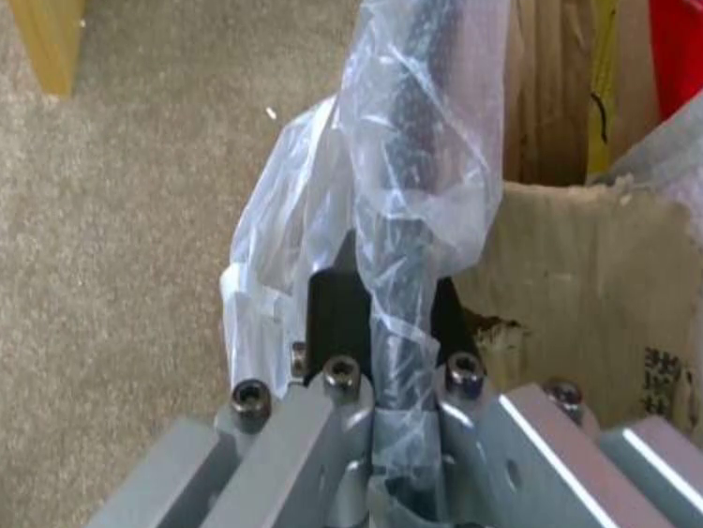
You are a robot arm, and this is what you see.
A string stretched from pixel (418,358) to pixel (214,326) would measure thirty centimetres.
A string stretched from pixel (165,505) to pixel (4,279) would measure thirty-six centimetres.
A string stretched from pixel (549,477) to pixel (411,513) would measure four centimetres.
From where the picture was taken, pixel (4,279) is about thirty-four centimetres away.
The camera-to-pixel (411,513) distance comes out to ten centimetres.
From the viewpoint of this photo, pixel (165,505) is seven centimetres away.
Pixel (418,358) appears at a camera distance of ten centimetres.
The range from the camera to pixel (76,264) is thirty-six centimetres.
